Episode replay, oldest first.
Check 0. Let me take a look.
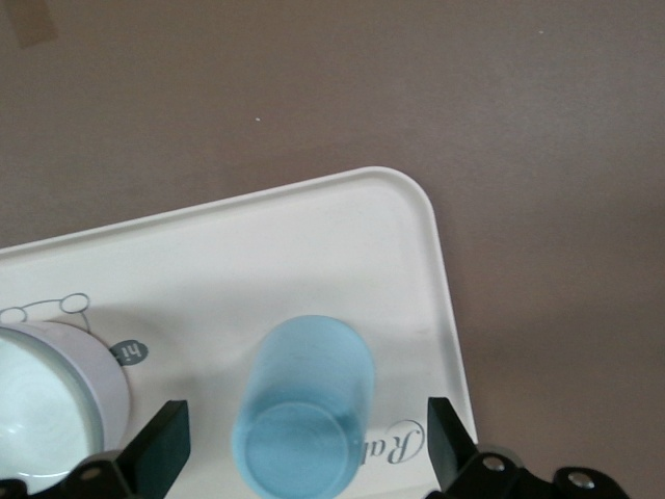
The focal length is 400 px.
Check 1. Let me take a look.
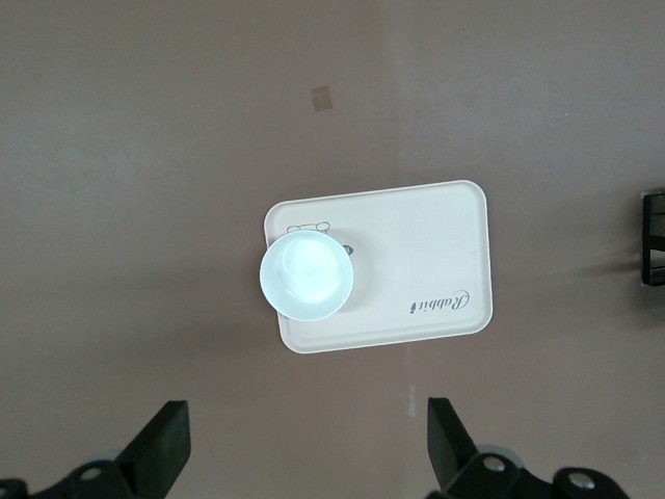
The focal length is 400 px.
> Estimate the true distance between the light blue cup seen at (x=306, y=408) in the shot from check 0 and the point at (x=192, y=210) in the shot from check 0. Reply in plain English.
In the real scene, the light blue cup seen at (x=306, y=408) in the shot from check 0 and the point at (x=192, y=210) in the shot from check 0 are separated by 141mm, point to point.
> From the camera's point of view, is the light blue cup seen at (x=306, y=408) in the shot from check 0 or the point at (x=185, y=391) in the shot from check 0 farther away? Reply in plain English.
For the point at (x=185, y=391) in the shot from check 0 versus the light blue cup seen at (x=306, y=408) in the shot from check 0, the deeper object is the point at (x=185, y=391) in the shot from check 0.
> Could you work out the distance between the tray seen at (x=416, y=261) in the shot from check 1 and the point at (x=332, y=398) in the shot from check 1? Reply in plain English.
The point at (x=332, y=398) in the shot from check 1 lies at a distance from the tray seen at (x=416, y=261) in the shot from check 1 of about 240mm.
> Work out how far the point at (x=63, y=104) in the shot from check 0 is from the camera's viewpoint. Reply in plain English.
By my estimate, the point at (x=63, y=104) in the shot from check 0 is 238mm from the camera.
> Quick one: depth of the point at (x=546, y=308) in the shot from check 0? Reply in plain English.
The z-distance from the camera to the point at (x=546, y=308) in the shot from check 0 is 243mm.
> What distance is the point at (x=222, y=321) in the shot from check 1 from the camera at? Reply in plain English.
The camera's distance to the point at (x=222, y=321) in the shot from check 1 comes out to 584mm.
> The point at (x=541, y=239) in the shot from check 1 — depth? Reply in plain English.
The distance between the lens and the point at (x=541, y=239) in the shot from check 1 is 567mm.
